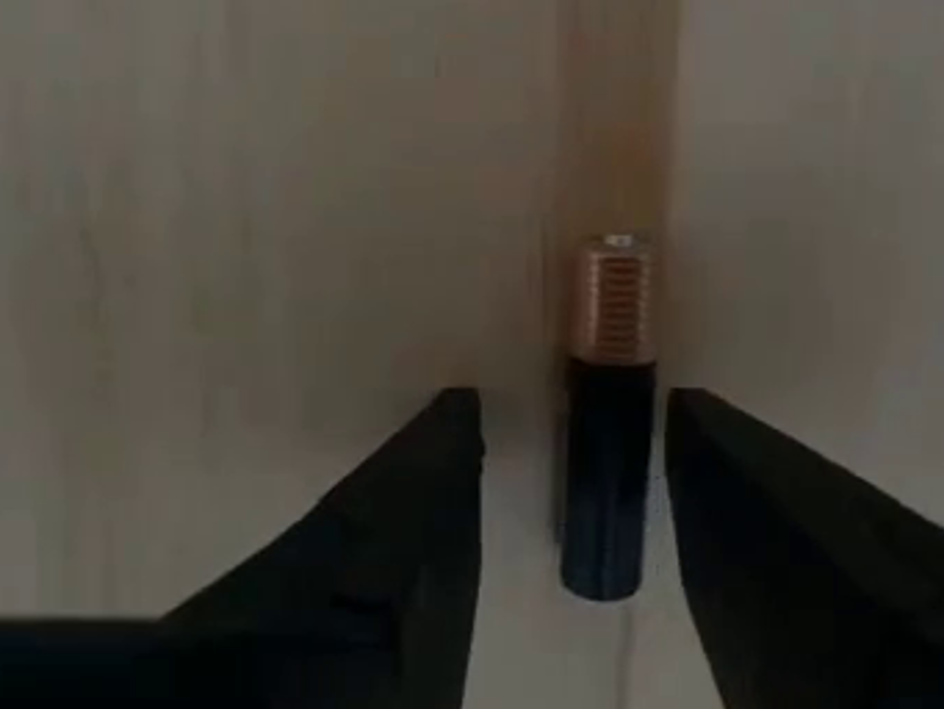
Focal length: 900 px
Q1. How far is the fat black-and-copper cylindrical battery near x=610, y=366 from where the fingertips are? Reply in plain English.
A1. The Euclidean distance from the gripper fingertips to the fat black-and-copper cylindrical battery near x=610, y=366 is 0.011m.

